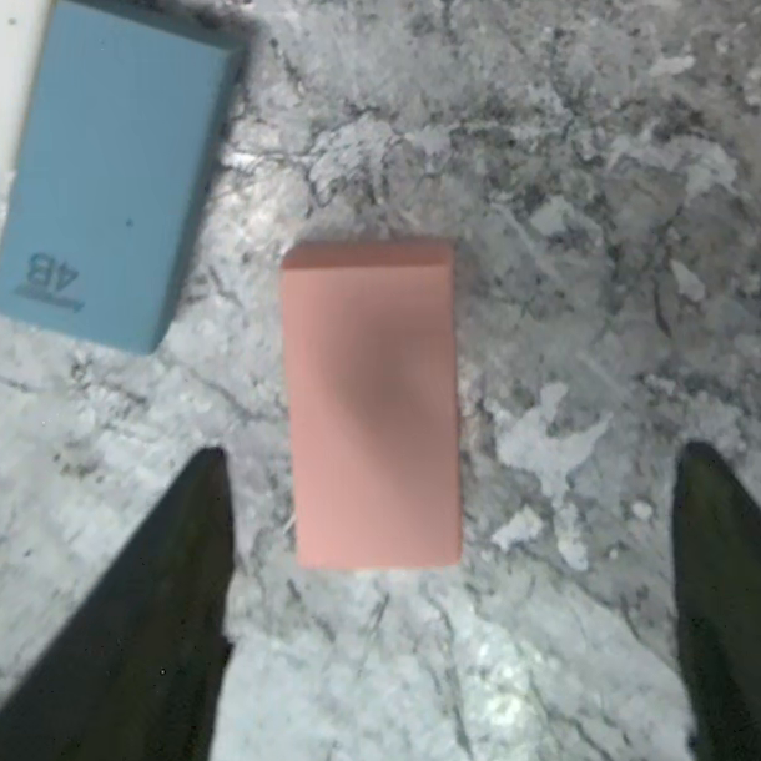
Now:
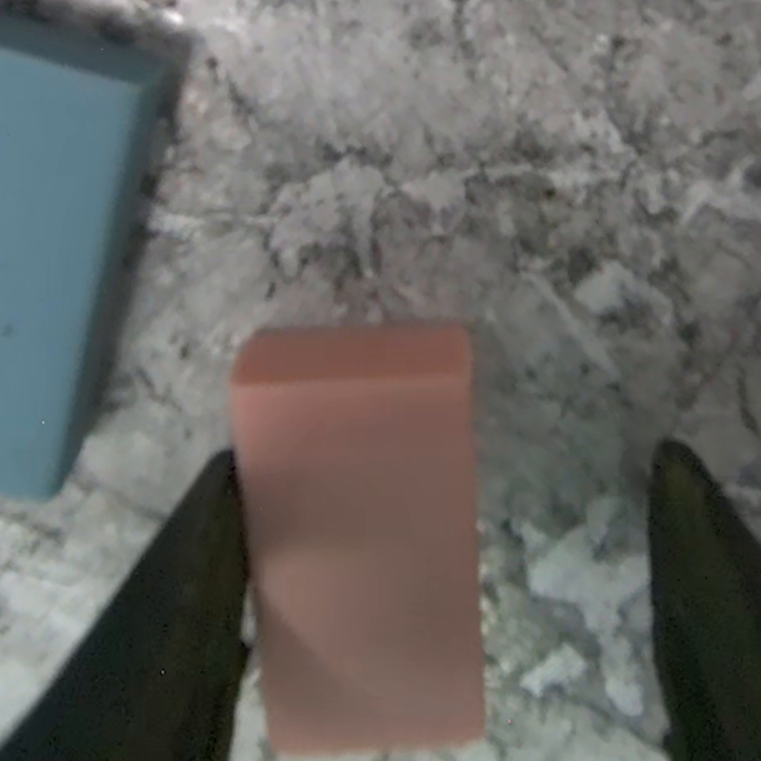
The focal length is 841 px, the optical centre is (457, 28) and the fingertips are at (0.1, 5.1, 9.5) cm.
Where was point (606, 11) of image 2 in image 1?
[550, 11]
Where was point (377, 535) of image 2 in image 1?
[381, 389]
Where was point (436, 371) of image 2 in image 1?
[427, 263]
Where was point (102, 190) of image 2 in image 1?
[199, 125]
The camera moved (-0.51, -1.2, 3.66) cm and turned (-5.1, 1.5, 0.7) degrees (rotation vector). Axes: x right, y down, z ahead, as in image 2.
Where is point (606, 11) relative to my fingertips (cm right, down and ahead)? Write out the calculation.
In image 1: (550, 11)
Lens distortion: small
Corrected for the turn = (550, 11) rotated by (5.1, -1.5, -0.7) degrees = (528, -65)
Disparity in x = 528 - 606 = -78 px
Pixels from centre = 528 - 457 = 71 px
Depth = (focal length * move right - pixels from centre * move ahead) / disparity = (841 * (-0.51) - 71 * 3.66) / (-78) = (-428.91 - 259.86) / (-78) = -688.77 / (-78) = 8.8 cm
Right of the camera = (x - centre x) * depth / focal length = (606 - 457) * 8.8 / 841 = 1.6 cm
Down from the camera = (y - centre y) * depth / focal length = (11 - 28) * 8.8 / 841 = -0.2 cm
From the fingertips = (right, down, depth) - fingertips = (1.6, -0.2, 8.8) - (0.1, 5.1, 9.5) = (1.5, -5.3, -0.7) cm
Between the fingers? no
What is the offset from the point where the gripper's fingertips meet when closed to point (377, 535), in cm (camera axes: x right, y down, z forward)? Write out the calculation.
In image 1: (381, 389)
Lens distortion: small
Corrected for the turn = (381, 389) rotated by (5.1, -1.5, -0.7) degrees = (365, 305)
Disparity in y = 305 - 535 = -230 px
Pixels from centre = 305 - 28 = 277 px
Depth = (focal length * move down - pixels from centre * move ahead) / disparity = (841 * (-1.2) - 277 * 3.66) / (-230) = (-1009.2 - 1013.82) / (-230) = -2023.02 / (-230) = 8.8 cm
Right of the camera: about -0.8 cm
Down from the camera: about 5.0 cm
From the fingertips = (right, down, depth) - fingertips = (-0.8, 5.0, 8.8) - (0.1, 5.1, 9.5) = (-0.9, -0.1, -0.7) cm
Between the fingers? yes
